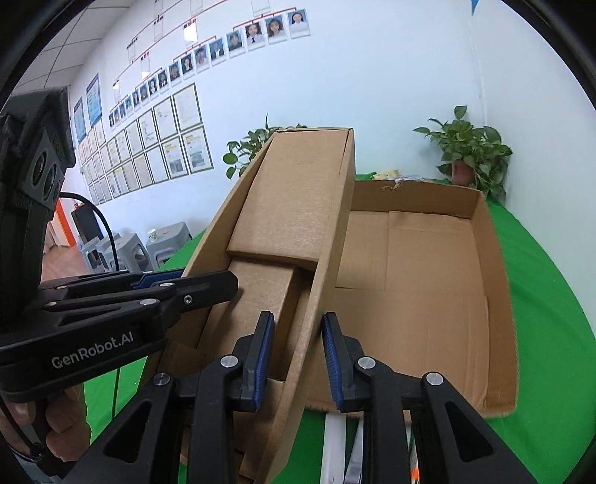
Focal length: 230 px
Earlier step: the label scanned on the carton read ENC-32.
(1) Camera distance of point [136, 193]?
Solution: About 1881 mm from the camera.
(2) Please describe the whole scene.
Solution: Black gripper jaws with blue pads are in front of a tilted cardboard box, and a larger open box sits behind it on a green-covered table. Leafy green plants are at the back of the table. Rows of framed papers and small portrait photos hang on the pale wall, with grey stools off to the left.
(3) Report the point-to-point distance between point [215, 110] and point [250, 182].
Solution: Around 1469 mm.
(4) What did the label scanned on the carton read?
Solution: The label scanned on the carton read ENC-32.
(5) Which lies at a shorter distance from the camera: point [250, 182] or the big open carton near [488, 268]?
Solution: The closer one is point [250, 182].
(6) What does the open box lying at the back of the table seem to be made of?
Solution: Brown cardboard
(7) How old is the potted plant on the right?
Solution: Can't tell from the photo.
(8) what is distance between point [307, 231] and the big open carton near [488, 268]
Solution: I'd say 331 mm.
